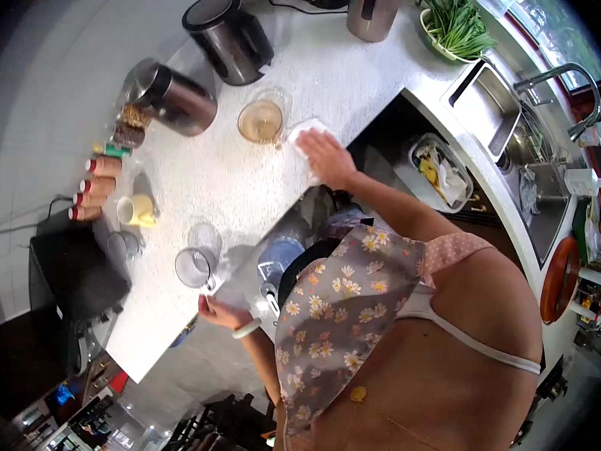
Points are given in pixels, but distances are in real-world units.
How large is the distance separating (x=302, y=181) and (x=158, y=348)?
776mm

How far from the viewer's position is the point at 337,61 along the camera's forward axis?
51.7 centimetres

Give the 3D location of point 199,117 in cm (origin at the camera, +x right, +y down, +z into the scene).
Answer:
(-26.7, -29.4, 53.0)

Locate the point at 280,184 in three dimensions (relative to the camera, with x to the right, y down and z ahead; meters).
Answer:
(-0.050, -0.101, 0.568)

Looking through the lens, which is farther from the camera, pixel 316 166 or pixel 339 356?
pixel 316 166

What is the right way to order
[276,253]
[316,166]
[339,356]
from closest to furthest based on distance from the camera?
[339,356] < [316,166] < [276,253]

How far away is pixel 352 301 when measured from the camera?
0.25 m

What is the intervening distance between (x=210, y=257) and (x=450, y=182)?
783 millimetres

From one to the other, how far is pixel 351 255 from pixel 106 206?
83.7 cm

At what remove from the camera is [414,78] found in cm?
50.4

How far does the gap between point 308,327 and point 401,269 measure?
0.14 m

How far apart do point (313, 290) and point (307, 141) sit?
387 millimetres

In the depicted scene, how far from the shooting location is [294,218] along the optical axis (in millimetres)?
1346

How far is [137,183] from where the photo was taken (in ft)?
1.96

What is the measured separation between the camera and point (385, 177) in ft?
4.17

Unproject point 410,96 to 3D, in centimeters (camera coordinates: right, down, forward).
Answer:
(31.1, -36.1, 52.2)

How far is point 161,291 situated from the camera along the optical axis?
2.045ft

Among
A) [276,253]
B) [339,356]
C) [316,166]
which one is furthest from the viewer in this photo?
[276,253]

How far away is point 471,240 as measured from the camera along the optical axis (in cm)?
19.0

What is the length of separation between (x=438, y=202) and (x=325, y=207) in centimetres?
71.5

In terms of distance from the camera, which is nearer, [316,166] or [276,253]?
[316,166]

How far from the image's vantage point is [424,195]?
26.22 inches

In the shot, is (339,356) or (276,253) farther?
(276,253)
